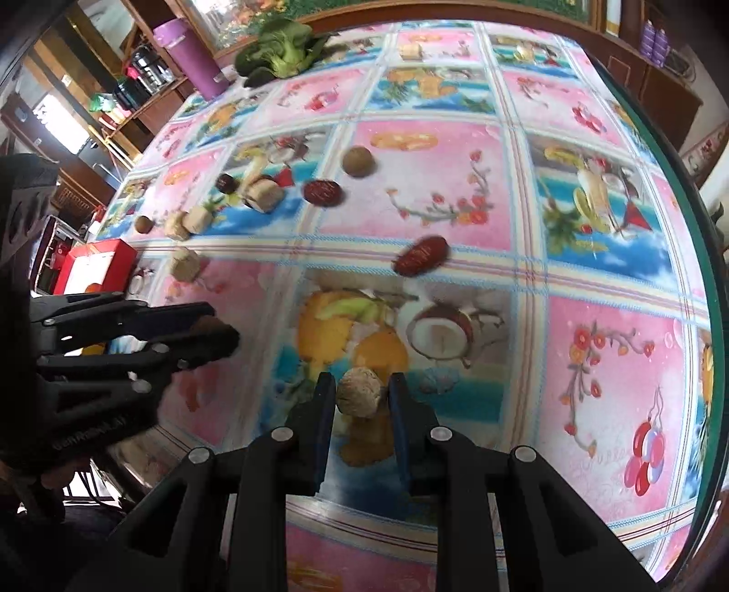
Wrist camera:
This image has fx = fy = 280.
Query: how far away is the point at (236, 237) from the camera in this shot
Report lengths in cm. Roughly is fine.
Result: 20 centimeters
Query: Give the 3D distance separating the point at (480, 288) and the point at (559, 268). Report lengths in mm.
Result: 54 millimeters
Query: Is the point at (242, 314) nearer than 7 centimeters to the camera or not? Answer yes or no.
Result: no
